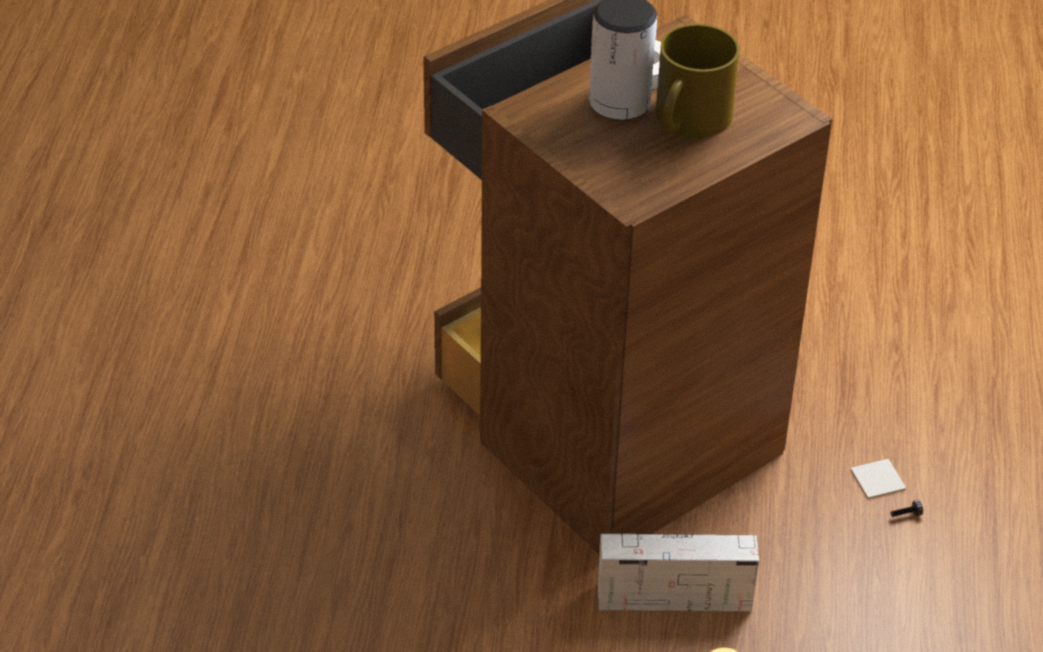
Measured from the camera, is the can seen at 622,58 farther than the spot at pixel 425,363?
No
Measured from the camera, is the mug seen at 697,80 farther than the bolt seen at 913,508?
No
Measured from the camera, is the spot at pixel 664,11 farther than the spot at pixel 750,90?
Yes
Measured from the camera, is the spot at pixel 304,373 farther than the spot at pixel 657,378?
Yes
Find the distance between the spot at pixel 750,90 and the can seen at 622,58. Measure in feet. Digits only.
0.6
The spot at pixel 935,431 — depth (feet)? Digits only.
9.1
